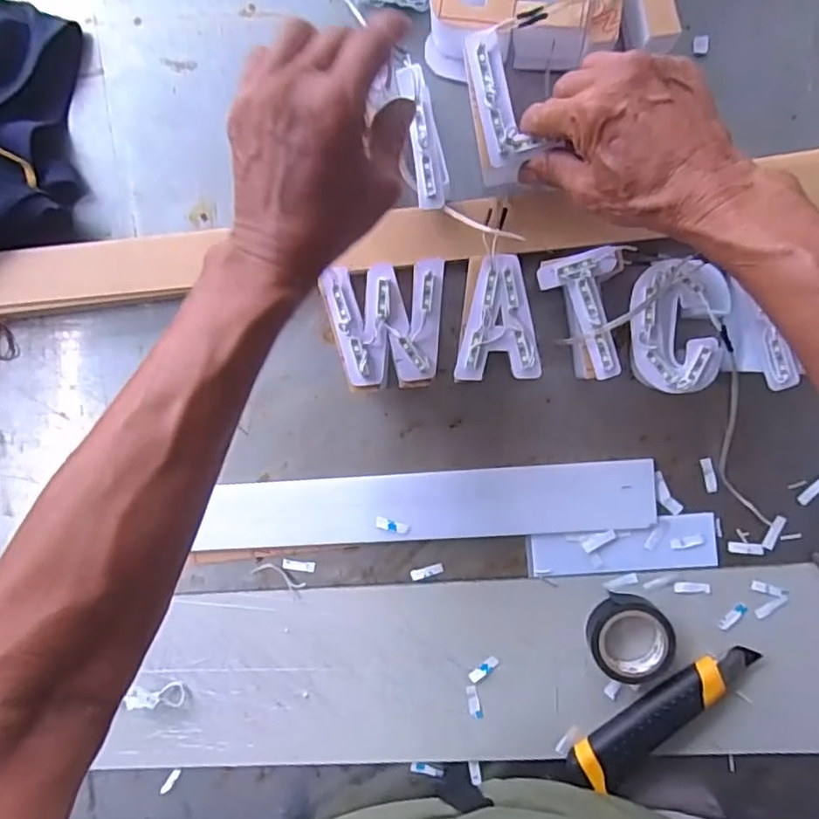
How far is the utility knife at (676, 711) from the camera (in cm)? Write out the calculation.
Edge pixels: (584, 781), (740, 646)
True size parallel to the image plane: about 15.0 cm
Size in the image = sqrt((740 - 584)^2 + (781 - 646)^2) = 206 px
Focal length: about 620 px
Distance = focal length * true size / size in the image = 620 * 15.0 / 206 = 45.1 cm
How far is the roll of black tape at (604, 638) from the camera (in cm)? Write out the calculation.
Edge pixels: (629, 593), (629, 684)
True size parallel to the image plane: about 6.6 cm
Size in the image = 684 - 593 = 91 px
Distance = focal length * true size / size in the image = 620 * 6.6 / 91 = 45.0 cm
